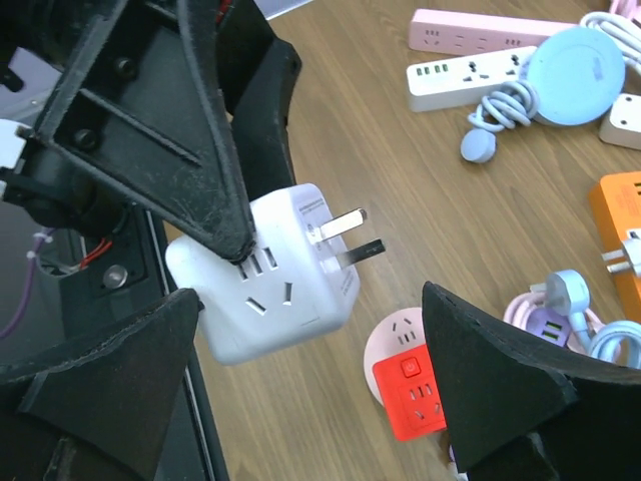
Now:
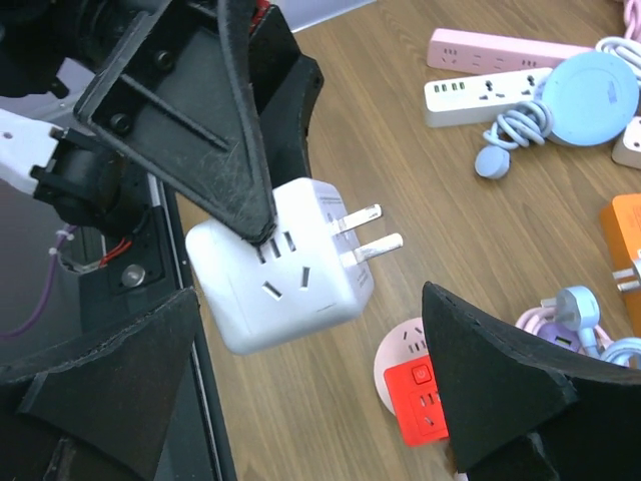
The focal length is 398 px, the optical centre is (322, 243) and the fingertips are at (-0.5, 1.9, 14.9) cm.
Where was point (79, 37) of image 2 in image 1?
[33, 26]
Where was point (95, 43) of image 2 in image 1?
[51, 39]
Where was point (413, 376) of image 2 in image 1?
[402, 369]
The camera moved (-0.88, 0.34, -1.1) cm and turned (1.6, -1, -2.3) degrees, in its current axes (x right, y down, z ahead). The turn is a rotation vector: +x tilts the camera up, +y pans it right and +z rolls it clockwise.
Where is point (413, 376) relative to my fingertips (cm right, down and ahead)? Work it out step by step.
Same point in image 1: (402, 369)
Lens distortion: small
Without the rotation = (402, 369) rotated by (-1.6, 1, 2.3) degrees = (405, 385)
Parallax in y = 385 - 376 = 9 px, too small to triangulate
Depth ≈ 30.8 cm
Right of the camera = (x - centre x) × depth / focal length = (413 - 322) × 30.8 / 398 = 7.0 cm
Down from the camera = (y - centre y) × depth / focal length = (376 - 243) × 30.8 / 398 = 10.3 cm
From the fingertips = (right, down, depth) - fingertips = (7.0, 10.3, 30.8) - (-0.5, 1.9, 14.9) = (7.5, 8.4, 15.9) cm
Between the fingers? no
